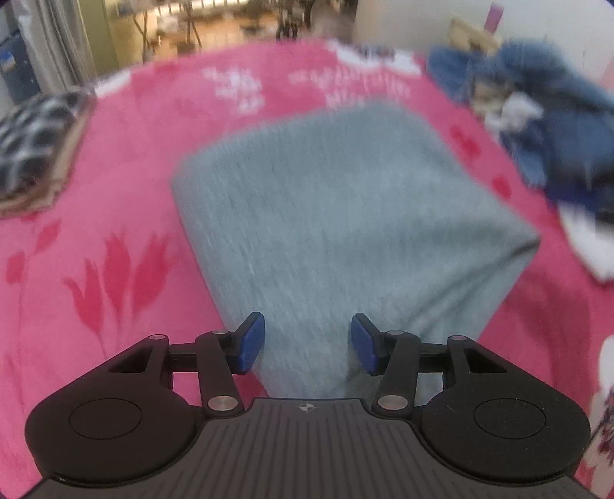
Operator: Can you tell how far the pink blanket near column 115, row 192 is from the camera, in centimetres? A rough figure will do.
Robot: 27cm
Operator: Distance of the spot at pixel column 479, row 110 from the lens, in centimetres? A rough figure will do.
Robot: 42cm
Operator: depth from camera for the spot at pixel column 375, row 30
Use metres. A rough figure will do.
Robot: 1.14m
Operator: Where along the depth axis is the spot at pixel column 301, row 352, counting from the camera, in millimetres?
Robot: 139mm
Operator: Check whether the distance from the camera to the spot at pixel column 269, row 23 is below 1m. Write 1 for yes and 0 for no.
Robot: 0
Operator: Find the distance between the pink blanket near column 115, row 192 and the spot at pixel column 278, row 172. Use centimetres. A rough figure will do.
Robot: 21cm
